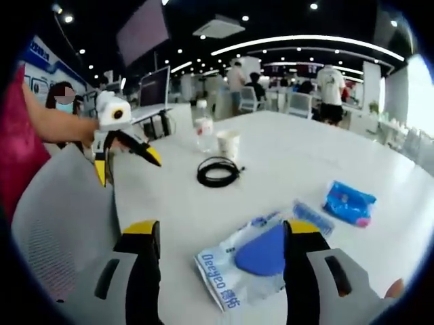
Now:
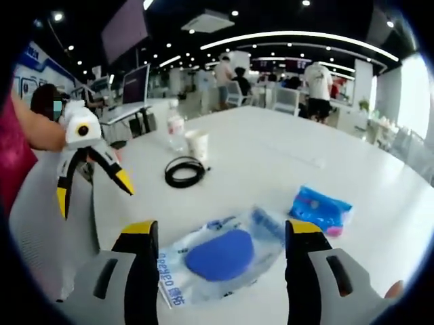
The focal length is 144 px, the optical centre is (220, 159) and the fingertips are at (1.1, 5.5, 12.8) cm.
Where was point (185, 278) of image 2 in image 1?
[236, 279]
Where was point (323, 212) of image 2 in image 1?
[352, 205]
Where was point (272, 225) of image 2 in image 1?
[314, 217]
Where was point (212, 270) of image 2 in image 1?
[262, 267]
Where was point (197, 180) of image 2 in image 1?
[233, 179]
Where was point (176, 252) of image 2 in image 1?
[224, 252]
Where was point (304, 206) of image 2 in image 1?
[336, 200]
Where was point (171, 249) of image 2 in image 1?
[218, 249]
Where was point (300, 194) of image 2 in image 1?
[333, 188]
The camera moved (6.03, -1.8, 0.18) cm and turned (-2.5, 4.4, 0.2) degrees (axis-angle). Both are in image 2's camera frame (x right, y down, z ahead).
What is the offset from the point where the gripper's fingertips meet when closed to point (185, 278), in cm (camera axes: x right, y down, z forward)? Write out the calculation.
Match in image 1: (236, 279)
Lens distortion: too large to triangulate
Depth ≈ 14.7 cm
Right of the camera ≈ -4.9 cm
Down from the camera ≈ 16.8 cm
From the fingertips = (right, down, depth) − fingertips = (-4.9, 16.8, 14.7) − (1.1, 5.5, 12.8) = (-6.0, 11.3, 1.9) cm
Would closing now pinch that exact spot? no
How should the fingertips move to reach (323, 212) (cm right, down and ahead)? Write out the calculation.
Match in image 1: (352, 205)
Lens distortion: too large to triangulate
Depth ≈ 22.0 cm
Right of the camera ≈ 20.8 cm
Down from the camera ≈ 10.6 cm
From the fingertips = (right, down, depth) − fingertips = (20.8, 10.6, 22.0) − (1.1, 5.5, 12.8) = (19.7, 5.1, 9.2) cm
Would closing now pinch that exact spot? no
